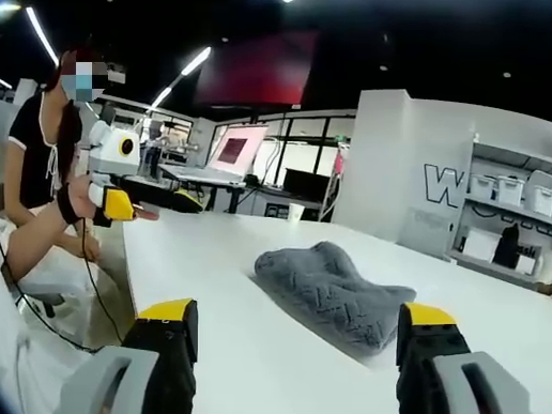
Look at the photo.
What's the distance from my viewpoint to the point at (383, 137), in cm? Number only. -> 255.7
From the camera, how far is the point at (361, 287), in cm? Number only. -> 31.1
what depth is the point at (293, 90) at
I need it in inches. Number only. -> 27.1
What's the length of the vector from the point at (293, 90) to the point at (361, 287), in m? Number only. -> 0.643
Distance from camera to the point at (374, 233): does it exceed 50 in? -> yes
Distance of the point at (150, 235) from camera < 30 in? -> yes
